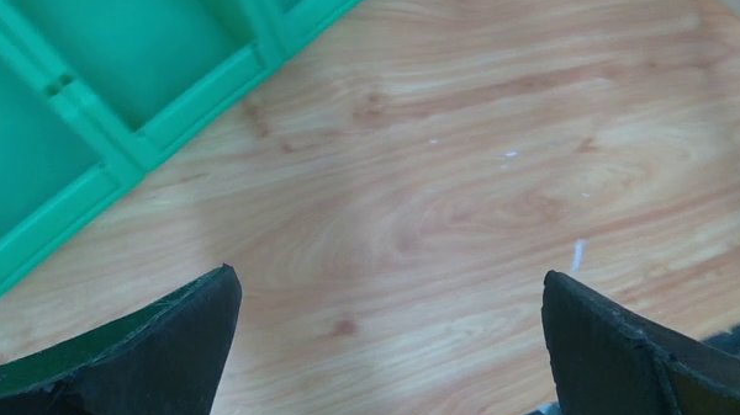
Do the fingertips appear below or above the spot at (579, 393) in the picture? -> In the picture, the fingertips are above the spot at (579, 393).
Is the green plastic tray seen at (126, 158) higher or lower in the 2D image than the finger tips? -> In the 2D image, the green plastic tray seen at (126, 158) appears higher than the finger tips.
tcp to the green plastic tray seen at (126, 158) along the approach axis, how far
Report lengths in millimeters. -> 152 mm or so.
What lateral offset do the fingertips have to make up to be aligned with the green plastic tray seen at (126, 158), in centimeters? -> Probably 16.2 cm left.
